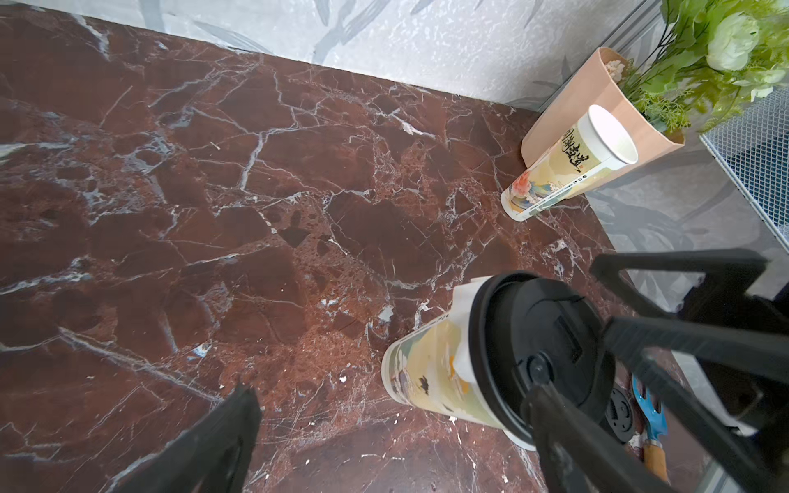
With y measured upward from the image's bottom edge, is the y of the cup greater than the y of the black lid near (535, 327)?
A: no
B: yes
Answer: B: yes
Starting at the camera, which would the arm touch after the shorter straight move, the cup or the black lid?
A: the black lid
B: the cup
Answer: A: the black lid
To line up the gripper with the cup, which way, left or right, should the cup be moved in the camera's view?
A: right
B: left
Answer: B: left
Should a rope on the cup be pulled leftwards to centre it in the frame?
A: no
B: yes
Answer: B: yes
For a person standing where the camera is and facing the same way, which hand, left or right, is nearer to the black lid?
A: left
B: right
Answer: B: right
